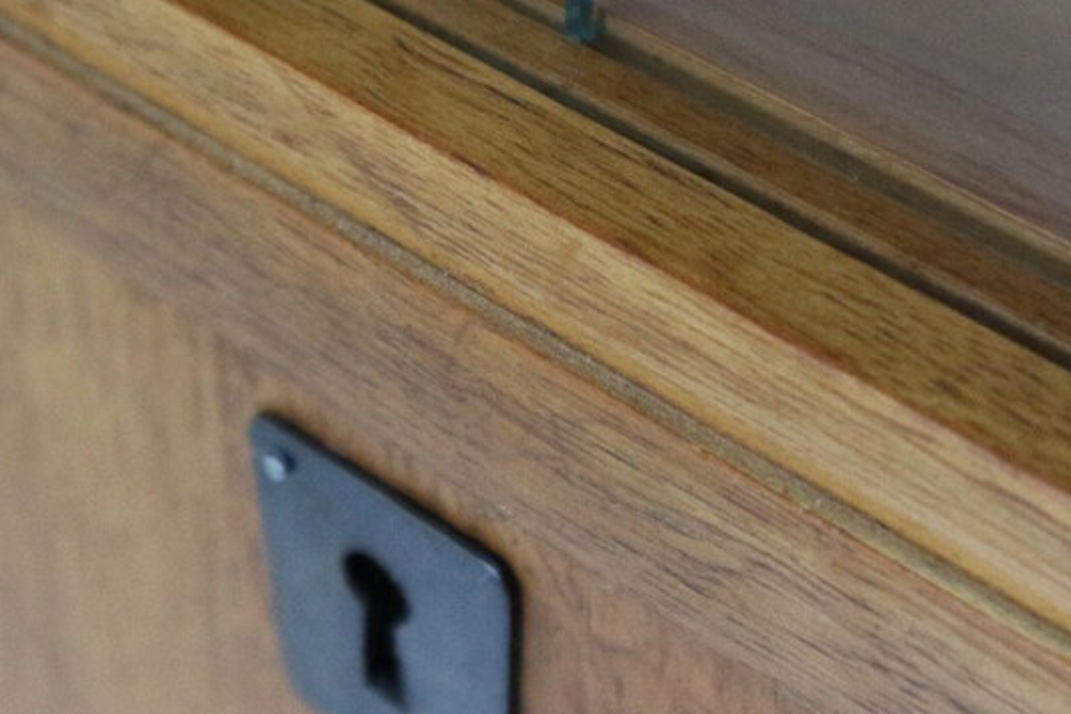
Tell me the distance from the viewpoint to the keyhole at 380,624. Use a full sentence.
The distance between the lens and the keyhole at 380,624 is 327 mm.

I'm trying to figure out how much farther back the spot at 5,267 is than the spot at 394,273. Any idea? Use a full sentence.
Relative to the camera, the spot at 5,267 is deeper than the spot at 394,273 by 51 mm.

is the camera less than 200 mm away from the dark metal plate at 390,622
(Y/N)
N

What's the distance from my viewpoint to the spot at 583,626? Use a full sentence.
The camera is separated from the spot at 583,626 by 306 mm.

How far does the camera sit from the spot at 781,99? Answer in a sentence.
The distance from the camera to the spot at 781,99 comes out to 286 mm.

